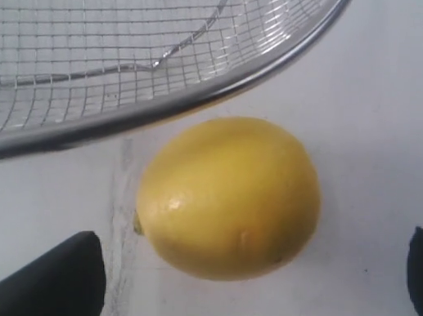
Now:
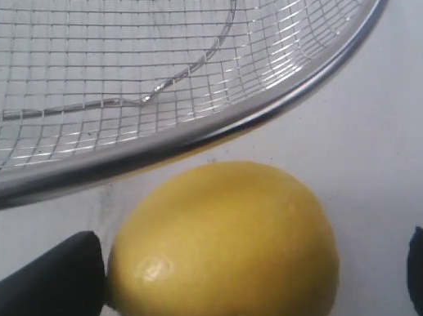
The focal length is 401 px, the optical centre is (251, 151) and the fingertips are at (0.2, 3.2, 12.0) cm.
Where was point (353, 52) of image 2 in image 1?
[334, 21]
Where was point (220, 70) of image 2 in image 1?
[220, 37]
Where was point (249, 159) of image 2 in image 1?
[249, 114]
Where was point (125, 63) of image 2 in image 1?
[136, 32]
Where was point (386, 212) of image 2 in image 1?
[369, 160]
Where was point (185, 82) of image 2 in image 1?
[189, 48]
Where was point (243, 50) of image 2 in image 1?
[240, 18]
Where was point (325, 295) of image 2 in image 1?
[309, 220]
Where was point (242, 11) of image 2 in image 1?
out of view
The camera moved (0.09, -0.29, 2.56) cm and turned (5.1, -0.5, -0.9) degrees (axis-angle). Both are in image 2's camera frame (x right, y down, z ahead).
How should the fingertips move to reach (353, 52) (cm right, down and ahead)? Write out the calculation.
In image 1: (334, 21)
Lens distortion: small
Without the rotation = (334, 21) rotated by (-5.1, 0.5, 0.9) degrees = (337, 61)
Disparity in x = 337 - 353 = -16 px
Pixels from centre = 337 - 251 = 86 px
Depth = (focal length * move right - pixels from centre * move ahead) / disparity = (401 * 0.09 - 86 * 2.56) / (-16) = (36.09 - 220.16) / (-16) = -184.07 / (-16) = 11.5 cm
Right of the camera = (x - centre x) * depth / focal length = (353 - 251) * 11.5 / 401 = 2.9 cm
Down from the camera = (y - centre y) * depth / focal length = (52 - 151) * 11.5 / 401 = -2.8 cm
From the fingertips = (right, down, depth) - fingertips = (2.9, -2.8, 11.5) - (0.2, 3.2, 12.0) = (2.7, -6.0, -0.5) cm
Between the fingers? no
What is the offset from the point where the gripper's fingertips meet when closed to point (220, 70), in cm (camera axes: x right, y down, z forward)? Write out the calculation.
In image 1: (220, 37)
Lens distortion: small
Without the rotation = (220, 37) rotated by (-5.1, 0.5, 0.9) degrees = (226, 74)
Disparity in x = 226 - 220 = 6 px, too small to triangulate
Estimated depth ~ 16.7 cm
Right of the camera = (x - centre x) * depth / focal length = (220 - 251) * 16.7 / 401 = -1.3 cm
Down from the camera = (y - centre y) * depth / focal length = (70 - 151) * 16.7 / 401 = -3.4 cm
From the fingertips = (right, down, depth) - fingertips = (-1.3, -3.4, 16.7) - (0.2, 3.2, 12.0) = (-1.5, -6.6, 4.7) cm
Between the fingers? no
